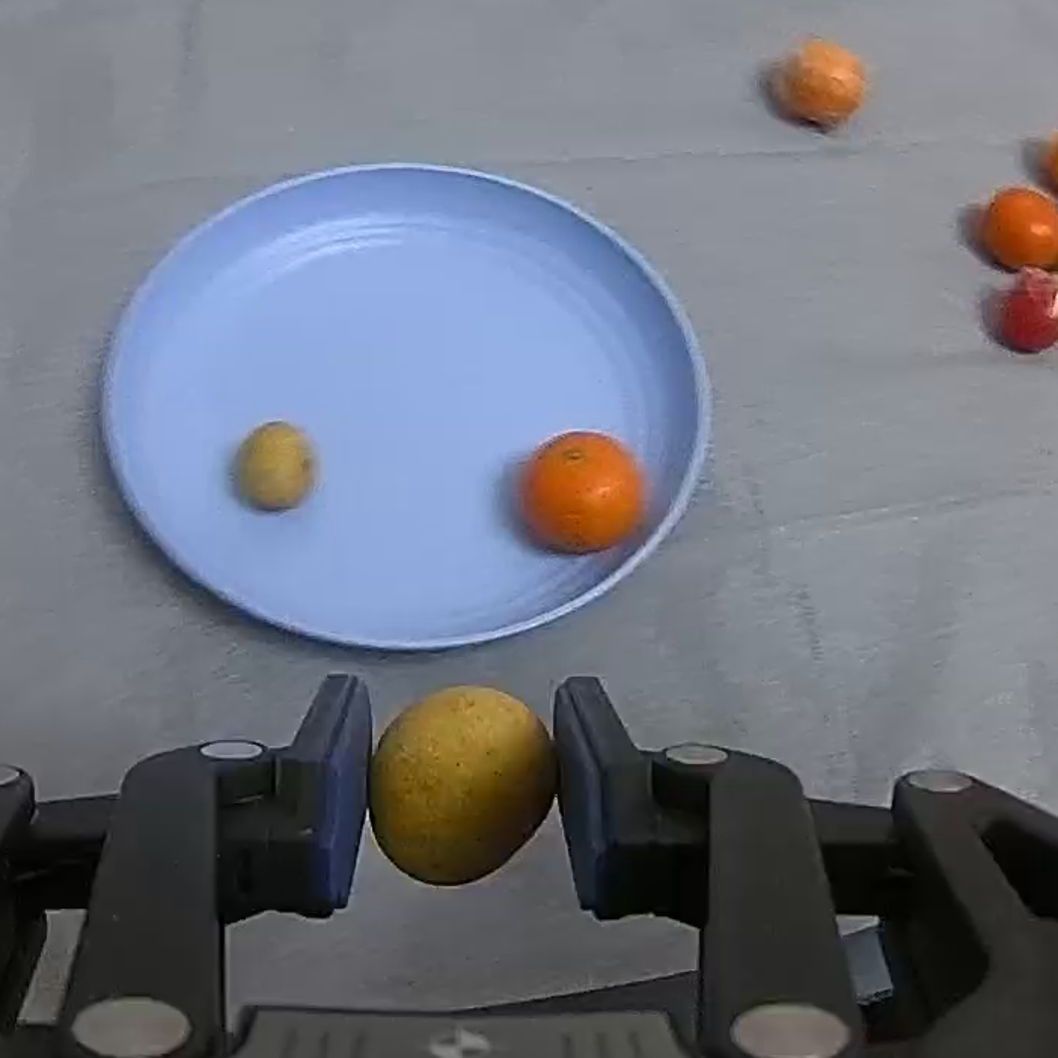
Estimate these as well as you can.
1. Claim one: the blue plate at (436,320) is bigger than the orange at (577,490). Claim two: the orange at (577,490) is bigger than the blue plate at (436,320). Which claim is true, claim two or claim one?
Claim one
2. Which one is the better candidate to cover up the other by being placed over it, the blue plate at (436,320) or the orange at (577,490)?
The blue plate
